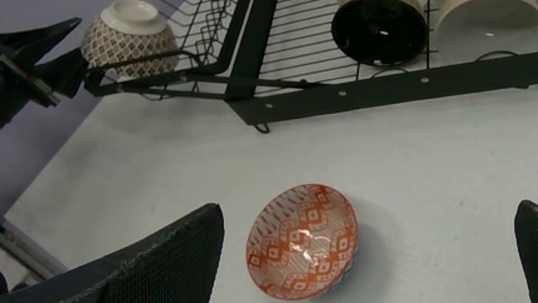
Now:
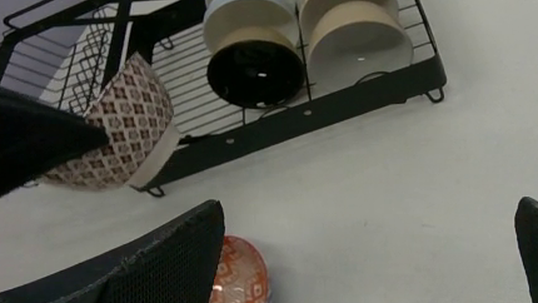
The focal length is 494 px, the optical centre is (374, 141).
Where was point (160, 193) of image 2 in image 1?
[266, 130]
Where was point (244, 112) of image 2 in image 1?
[359, 66]
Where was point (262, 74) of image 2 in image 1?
[384, 32]
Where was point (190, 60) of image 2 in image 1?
[315, 6]
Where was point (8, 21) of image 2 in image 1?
out of view
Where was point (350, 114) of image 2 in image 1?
[467, 89]
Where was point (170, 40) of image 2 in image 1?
out of view
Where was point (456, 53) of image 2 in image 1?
out of view
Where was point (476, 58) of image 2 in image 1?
out of view
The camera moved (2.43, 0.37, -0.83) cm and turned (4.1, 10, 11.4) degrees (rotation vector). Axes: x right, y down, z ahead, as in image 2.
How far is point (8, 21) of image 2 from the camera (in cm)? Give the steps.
Match in image 1: out of view, so can't triangulate
Depth by eye ≈ 78.5 cm
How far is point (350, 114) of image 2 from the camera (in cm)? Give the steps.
Match in image 1: (467, 89)
Lens distortion: small
Corrected for the turn = (467, 89) rotated by (-4.1, -10, -11.4) degrees = (372, 116)
Disparity in x = 372 - 350 = 22 px
Pixels from centre = 372 - 374 = -2 px
Depth = (focal length · move right - pixels from centre · move ahead) / disparity = (494 · 2.43 - (-2) · (-0.83)) / 22 = (1200.42 - 1.66) / 22 = 1198.76 / 22 = 54.5 cm
